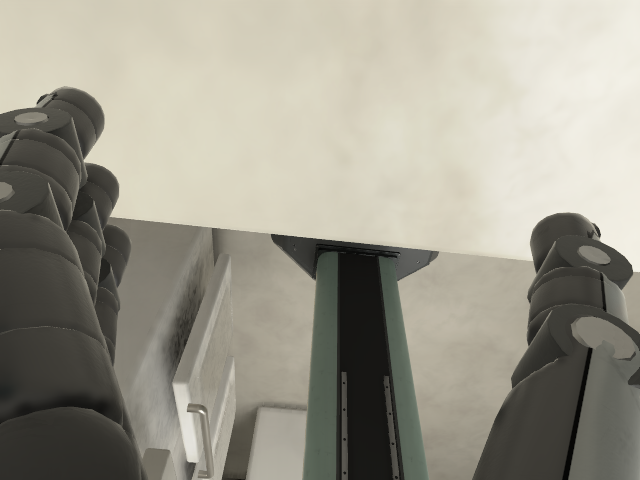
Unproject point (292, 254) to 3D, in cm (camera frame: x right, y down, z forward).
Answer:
(-8.3, 4.4, 126.6)

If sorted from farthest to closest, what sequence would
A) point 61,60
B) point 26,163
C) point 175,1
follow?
point 61,60, point 175,1, point 26,163

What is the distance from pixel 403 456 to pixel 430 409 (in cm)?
155.6

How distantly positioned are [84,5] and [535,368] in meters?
0.339

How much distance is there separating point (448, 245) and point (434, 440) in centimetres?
233.3

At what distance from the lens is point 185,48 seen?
299 millimetres

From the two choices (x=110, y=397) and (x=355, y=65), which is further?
(x=355, y=65)

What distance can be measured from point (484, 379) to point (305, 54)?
205.6 cm

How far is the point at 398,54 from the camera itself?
0.970 ft

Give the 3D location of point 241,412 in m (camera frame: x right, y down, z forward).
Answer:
(-0.425, 0.934, 2.272)

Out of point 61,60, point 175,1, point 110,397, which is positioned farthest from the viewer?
point 61,60

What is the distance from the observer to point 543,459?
2.55 inches

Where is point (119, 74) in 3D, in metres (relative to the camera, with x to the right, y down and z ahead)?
(-0.149, -0.123, 0.312)

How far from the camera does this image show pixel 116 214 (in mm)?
389

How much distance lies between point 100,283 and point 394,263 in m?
1.162

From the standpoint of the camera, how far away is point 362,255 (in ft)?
4.036

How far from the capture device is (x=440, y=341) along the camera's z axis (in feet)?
6.108

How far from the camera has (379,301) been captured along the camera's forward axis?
108.4cm

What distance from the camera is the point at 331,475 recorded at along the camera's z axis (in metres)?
0.729

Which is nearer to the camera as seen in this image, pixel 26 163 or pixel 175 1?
pixel 26 163

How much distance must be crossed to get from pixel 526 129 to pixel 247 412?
226.4 centimetres

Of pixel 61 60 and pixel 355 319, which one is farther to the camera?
pixel 355 319

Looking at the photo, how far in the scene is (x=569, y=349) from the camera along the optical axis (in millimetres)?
84
